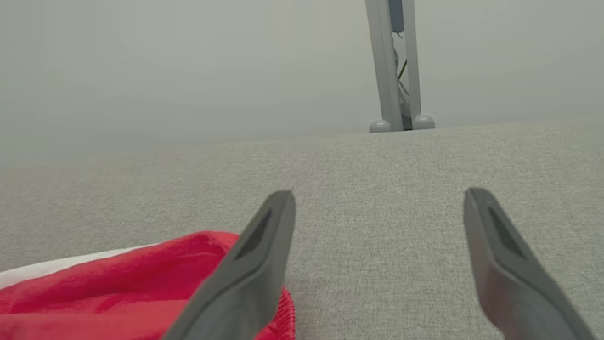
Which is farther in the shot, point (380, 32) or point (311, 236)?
point (380, 32)

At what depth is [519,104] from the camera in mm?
660

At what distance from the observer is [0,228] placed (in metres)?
0.419

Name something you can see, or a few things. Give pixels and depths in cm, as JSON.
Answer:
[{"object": "shorts", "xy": [43, 336], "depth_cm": 21.1}]

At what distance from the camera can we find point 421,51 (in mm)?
656

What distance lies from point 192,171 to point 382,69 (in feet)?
1.262

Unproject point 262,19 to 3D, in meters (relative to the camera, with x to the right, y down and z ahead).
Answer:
(-0.061, -0.238, 0.678)

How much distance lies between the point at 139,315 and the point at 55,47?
710 mm

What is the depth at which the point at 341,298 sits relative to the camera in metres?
0.250

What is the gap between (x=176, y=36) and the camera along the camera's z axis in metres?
0.723

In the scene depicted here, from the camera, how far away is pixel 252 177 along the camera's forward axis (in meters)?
0.401

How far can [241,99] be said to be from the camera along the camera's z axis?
2.505ft

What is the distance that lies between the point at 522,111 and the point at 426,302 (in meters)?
0.556

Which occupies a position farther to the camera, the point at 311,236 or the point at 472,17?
the point at 472,17

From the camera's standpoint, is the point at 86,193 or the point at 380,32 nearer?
the point at 86,193

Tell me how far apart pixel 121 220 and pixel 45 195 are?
0.455ft

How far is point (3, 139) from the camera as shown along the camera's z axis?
0.914 meters

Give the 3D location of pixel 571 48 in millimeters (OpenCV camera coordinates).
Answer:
(417, -191, 589)
